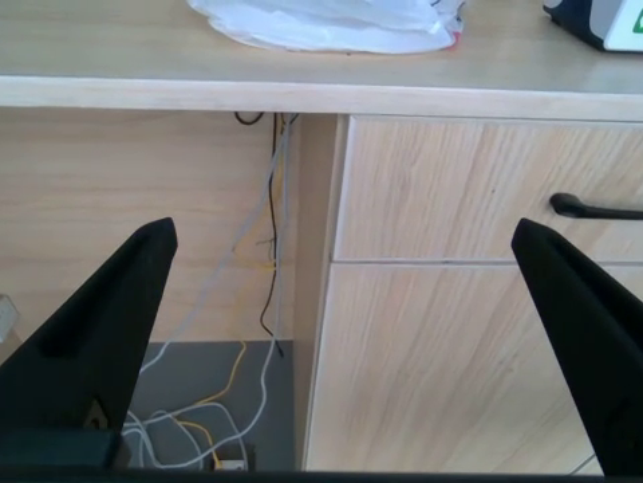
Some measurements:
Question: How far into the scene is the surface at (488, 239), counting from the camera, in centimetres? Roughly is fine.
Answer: I'd say 36 cm.

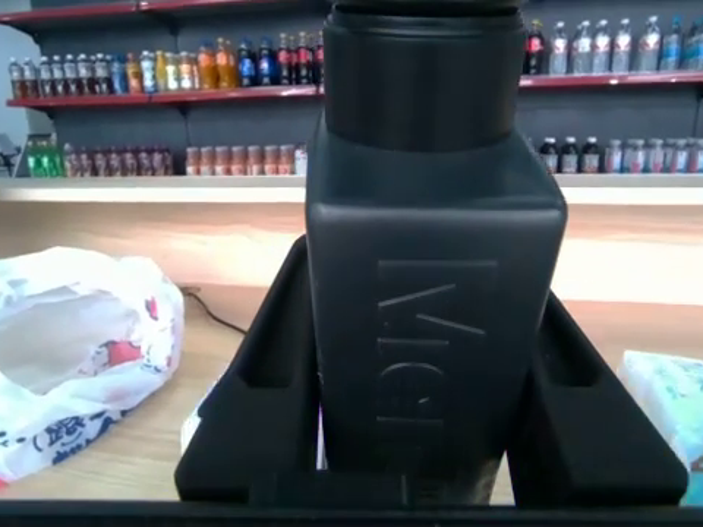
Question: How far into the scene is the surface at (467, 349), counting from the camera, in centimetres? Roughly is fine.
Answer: I'd say 8 cm.

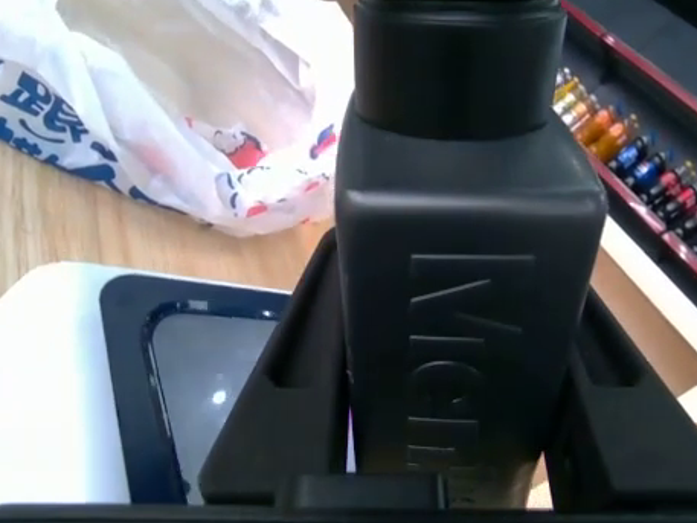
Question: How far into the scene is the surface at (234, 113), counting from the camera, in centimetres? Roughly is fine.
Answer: I'd say 38 cm.

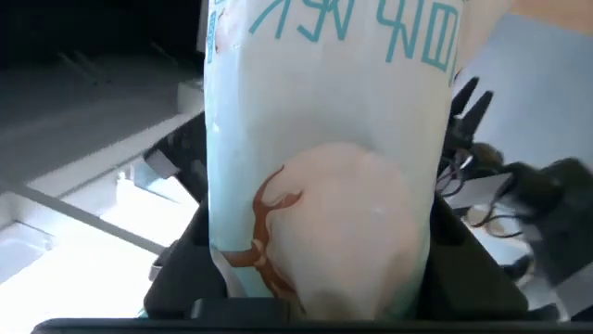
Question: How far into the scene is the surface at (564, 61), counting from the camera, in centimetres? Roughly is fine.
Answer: I'd say 182 cm.

